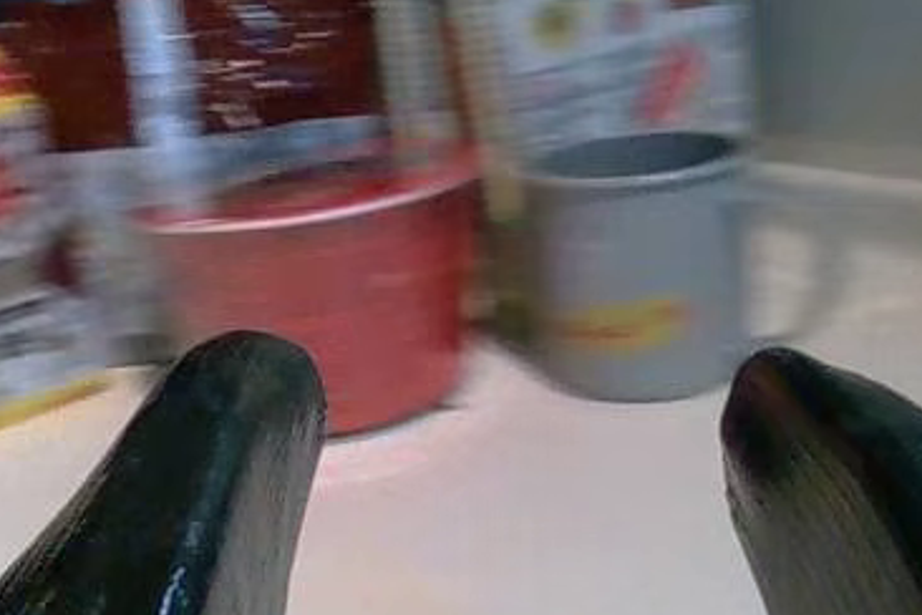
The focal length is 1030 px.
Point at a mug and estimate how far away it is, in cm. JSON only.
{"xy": [631, 265], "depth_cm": 33.9}
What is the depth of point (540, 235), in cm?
35.9
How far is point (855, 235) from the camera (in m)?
0.46
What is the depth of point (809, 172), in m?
0.48
